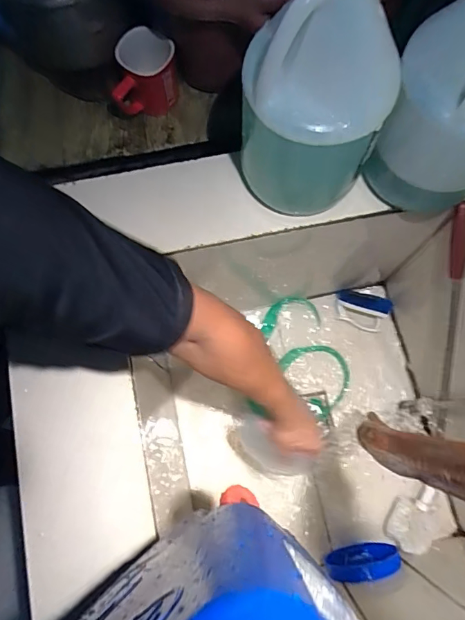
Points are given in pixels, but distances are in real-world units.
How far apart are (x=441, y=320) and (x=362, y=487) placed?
0.342 metres

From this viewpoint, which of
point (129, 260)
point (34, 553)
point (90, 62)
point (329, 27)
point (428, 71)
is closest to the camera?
point (129, 260)

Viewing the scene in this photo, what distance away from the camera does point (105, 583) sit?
0.480 metres

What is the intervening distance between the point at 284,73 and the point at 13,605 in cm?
155.0

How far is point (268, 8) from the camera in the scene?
520 millimetres

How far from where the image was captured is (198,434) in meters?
0.880

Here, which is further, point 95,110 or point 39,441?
point 95,110

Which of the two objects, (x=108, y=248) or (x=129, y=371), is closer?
(x=108, y=248)

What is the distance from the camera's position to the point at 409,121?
44.3 cm

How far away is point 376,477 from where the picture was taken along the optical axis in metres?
0.849

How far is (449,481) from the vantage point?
295 mm

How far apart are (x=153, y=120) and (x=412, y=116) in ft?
1.334

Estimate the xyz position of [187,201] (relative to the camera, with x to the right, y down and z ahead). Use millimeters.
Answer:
(-57, -140, 590)

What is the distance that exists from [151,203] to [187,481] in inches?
21.12

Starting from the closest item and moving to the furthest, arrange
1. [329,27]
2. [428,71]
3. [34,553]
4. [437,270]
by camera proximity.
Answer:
1. [329,27]
2. [428,71]
3. [34,553]
4. [437,270]

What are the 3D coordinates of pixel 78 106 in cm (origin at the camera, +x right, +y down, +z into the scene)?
(-23.8, -31.5, 71.0)

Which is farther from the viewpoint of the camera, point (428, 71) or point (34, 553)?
point (34, 553)

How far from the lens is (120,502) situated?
0.509 meters

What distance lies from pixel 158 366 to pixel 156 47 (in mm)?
538

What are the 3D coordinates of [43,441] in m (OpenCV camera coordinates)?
(-0.217, 0.151, 0.527)

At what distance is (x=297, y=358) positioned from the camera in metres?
0.920

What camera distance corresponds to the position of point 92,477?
51.7 centimetres

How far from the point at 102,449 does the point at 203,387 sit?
14.84 inches
